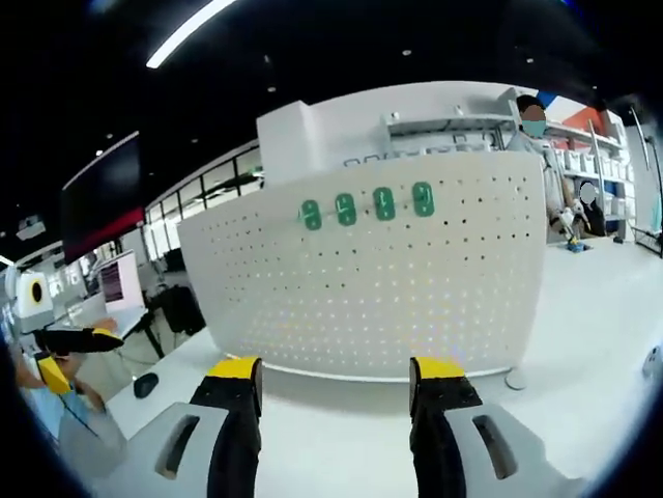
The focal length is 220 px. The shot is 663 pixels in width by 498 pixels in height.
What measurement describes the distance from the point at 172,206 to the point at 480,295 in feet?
20.625

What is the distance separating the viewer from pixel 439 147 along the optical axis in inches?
68.99

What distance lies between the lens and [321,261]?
0.330 m

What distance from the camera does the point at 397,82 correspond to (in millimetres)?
2040

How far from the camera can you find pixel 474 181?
23.1 cm

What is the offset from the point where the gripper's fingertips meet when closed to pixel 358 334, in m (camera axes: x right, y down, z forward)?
(0.028, 0.073, 0.220)

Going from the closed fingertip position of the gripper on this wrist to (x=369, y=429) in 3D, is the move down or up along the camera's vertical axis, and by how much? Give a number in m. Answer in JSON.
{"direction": "down", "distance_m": 0.212}

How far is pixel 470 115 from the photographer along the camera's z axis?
157.9 cm

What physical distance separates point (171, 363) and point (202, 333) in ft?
0.613

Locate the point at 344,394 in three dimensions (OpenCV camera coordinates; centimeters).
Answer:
(1.6, 25.2, 34.6)

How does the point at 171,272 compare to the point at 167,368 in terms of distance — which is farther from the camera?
the point at 171,272

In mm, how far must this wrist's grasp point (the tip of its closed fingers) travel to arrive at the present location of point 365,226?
195

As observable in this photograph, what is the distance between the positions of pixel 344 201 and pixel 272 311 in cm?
24.1

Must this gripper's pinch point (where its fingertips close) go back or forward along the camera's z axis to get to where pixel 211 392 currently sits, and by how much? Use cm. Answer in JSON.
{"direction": "back", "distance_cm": 6.0}

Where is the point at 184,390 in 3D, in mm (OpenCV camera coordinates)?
(-361, 320, 360)

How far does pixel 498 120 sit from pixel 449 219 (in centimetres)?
253.4

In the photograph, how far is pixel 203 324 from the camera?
2.299 meters

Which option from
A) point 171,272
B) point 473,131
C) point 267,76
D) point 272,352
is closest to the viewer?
point 272,352

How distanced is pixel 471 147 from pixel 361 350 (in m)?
2.094

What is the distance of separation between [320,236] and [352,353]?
213mm

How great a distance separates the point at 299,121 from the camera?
2422 mm

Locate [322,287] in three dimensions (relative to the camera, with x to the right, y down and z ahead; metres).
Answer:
(-0.020, 0.048, 0.342)

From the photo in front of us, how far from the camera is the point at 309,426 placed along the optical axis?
281 millimetres

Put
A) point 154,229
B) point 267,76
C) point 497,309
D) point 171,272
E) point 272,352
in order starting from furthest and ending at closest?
1. point 154,229
2. point 171,272
3. point 267,76
4. point 272,352
5. point 497,309

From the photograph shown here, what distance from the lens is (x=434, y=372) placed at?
83 mm

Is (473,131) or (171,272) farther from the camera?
(171,272)

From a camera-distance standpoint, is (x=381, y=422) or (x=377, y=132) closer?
(x=381, y=422)
